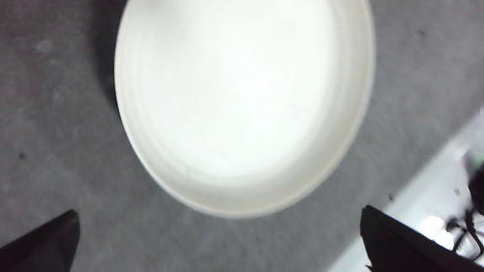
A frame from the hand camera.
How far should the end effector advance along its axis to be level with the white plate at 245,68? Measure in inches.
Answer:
Looks like 6.8 in.
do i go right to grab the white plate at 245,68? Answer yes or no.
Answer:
Yes.
